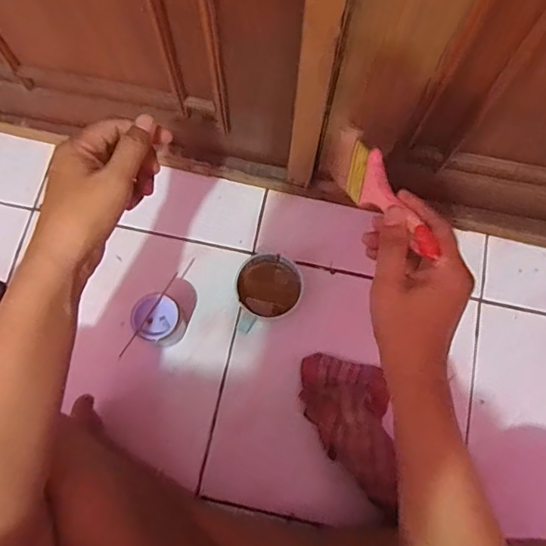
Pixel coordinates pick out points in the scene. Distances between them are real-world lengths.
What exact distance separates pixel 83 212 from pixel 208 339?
0.983 ft

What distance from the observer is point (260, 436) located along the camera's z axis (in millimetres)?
586

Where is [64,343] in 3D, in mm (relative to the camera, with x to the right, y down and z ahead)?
(-157, 53, 365)

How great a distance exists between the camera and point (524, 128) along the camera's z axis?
1.465ft

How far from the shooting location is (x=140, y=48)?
1.464ft

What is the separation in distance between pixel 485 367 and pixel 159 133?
46.9cm

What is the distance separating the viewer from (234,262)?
63.0cm

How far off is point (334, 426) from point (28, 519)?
0.966 ft

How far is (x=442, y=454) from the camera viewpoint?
344mm

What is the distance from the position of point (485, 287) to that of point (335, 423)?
0.884 feet

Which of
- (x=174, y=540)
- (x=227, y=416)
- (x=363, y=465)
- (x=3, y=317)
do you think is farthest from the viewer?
(x=227, y=416)

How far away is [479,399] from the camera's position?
0.592 m

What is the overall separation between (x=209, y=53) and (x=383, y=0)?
0.531 ft

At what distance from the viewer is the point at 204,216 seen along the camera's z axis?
65.4 centimetres

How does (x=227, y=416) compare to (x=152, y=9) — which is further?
(x=227, y=416)

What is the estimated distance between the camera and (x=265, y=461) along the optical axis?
580 mm

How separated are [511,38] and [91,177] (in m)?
0.320

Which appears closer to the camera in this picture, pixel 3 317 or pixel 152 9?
pixel 3 317

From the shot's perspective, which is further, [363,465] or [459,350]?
[459,350]

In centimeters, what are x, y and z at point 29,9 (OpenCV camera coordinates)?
(-22.4, -24.2, 44.4)

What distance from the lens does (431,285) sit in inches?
14.12

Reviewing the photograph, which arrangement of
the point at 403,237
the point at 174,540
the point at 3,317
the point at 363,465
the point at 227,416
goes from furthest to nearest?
the point at 227,416 > the point at 363,465 > the point at 174,540 > the point at 403,237 > the point at 3,317

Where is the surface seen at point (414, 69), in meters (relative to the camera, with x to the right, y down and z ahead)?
(0.119, -0.171, 0.410)
